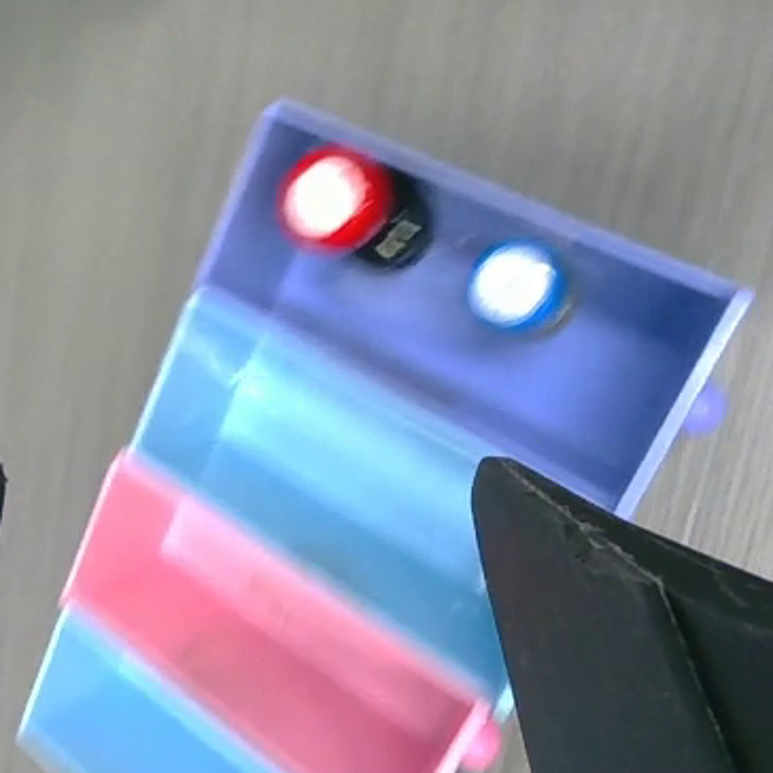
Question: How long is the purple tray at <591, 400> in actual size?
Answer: Roughly 188 mm

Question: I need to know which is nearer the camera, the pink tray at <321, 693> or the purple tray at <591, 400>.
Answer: The purple tray

